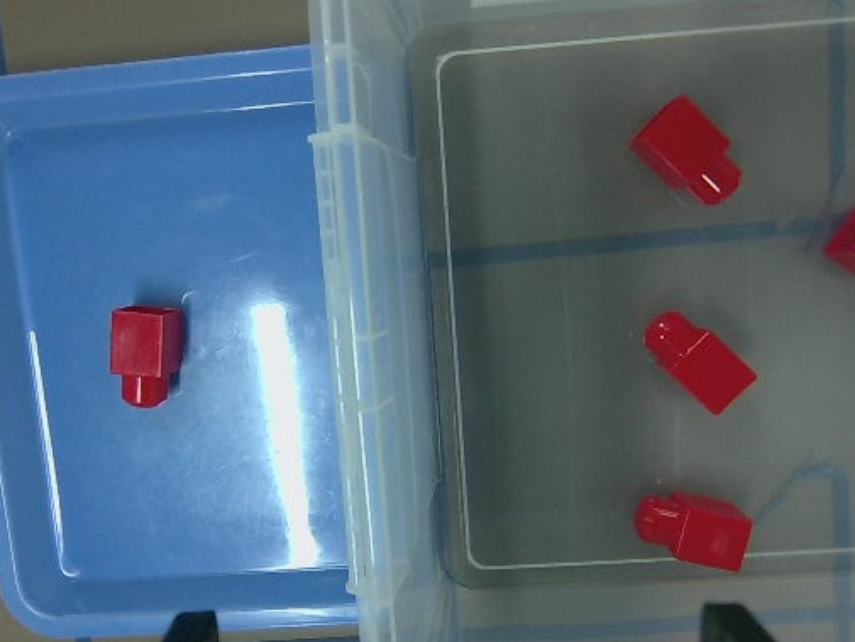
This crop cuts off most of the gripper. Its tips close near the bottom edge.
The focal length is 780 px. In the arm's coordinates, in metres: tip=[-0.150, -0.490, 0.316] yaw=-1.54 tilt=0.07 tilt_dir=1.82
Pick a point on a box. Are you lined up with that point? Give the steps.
Box: pixel (568, 34)
Going straight down, the gripper lands at: (450, 374)
Gap right in the image ≈ 0.067 m
Gap up in the image ≈ 0.194 m
Image right, in the arm's axes = (cos(yaw), sin(yaw)) = (cos(-1.54), sin(-1.54)) = (0.031, -1.000)
Image up, in the arm's axes = (-sin(yaw), cos(yaw)) = (1.000, 0.031)
Move = gap right × image right + gap up × image up = 0.067 × (0.031, -1.000) + 0.194 × (1.000, 0.031) = (0.196, -0.061) m
Target = tip + move = (-0.150, -0.490) + (0.196, -0.061) = (0.046, -0.551) m
Distance to move = √(0.196² + (-0.061)²) = 0.205 m
Lined up (within 0.02 m)? 0.205 ≥ 0.02, so no
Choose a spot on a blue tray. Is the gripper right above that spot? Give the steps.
Blue tray: pixel (109, 187)
Going straight down, the gripper lands at: (450, 374)
Gap right in the image ≈ -0.206 m
Gap up in the image ≈ 0.114 m
Image right, in the arm's axes = (cos(yaw), sin(yaw)) = (cos(-1.54), sin(-1.54)) = (0.031, -1.000)
Image up, in the arm's axes = (-sin(yaw), cos(yaw)) = (1.000, 0.031)
Move = gap right × image right + gap up × image up = -0.206 × (0.031, -1.000) + 0.114 × (1.000, 0.031) = (0.108, 0.210) m
Target = tip + move = (-0.150, -0.490) + (0.108, 0.210) = (-0.042, -0.280) m
Distance to move = √(0.108² + 0.210²) = 0.236 m
Lined up (within 0.02 m)? 0.236 ≥ 0.02, so no
